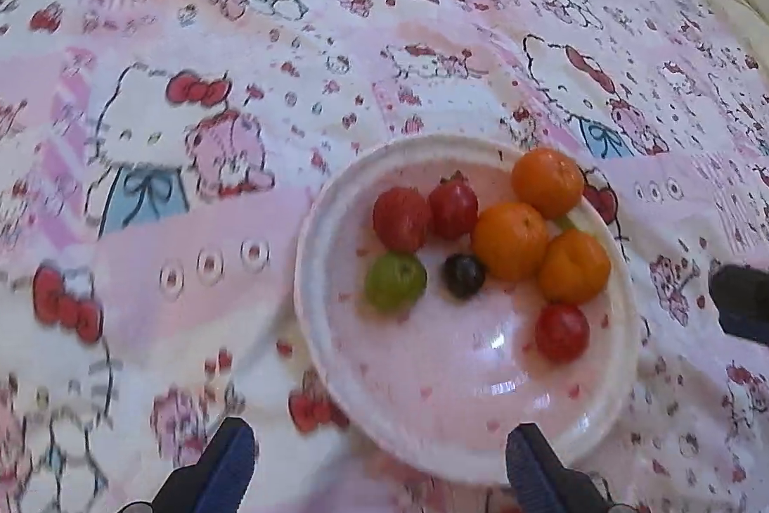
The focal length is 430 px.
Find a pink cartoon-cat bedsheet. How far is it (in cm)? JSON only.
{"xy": [152, 160], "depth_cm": 20.4}
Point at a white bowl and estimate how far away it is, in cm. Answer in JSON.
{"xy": [306, 287], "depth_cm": 19.7}
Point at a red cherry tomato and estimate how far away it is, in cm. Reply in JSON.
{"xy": [561, 333], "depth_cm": 21.9}
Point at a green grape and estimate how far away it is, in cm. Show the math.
Pixel: (394, 281)
Endpoints: (391, 314), (399, 252)
Span in the image = √((399 − 391)² + (314 − 252)²) = 63 px
True span ≈ 3.1 cm
Depth = focal length × true span / span in the image = 430 × 3.1 / 63 = 21.2 cm
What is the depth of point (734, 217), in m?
0.281
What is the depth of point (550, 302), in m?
0.236
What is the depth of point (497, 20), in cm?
31.4
